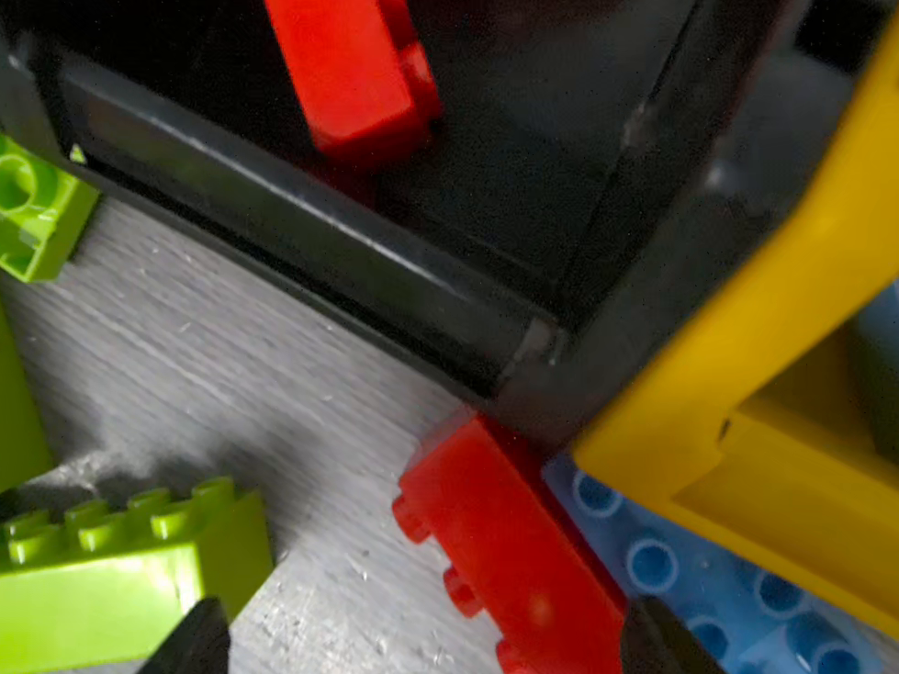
With the camera looking straight north, which compass direction, west or east, leads from the red brick near (522, 597) toward the blue brick near (732, 606)?
Answer:
East.
Pulling a string tight with the blue brick near (732, 606) as the anchor and the red brick near (522, 597) as the far end, which way does it stretch in the image, left or right?
Answer:
Left.
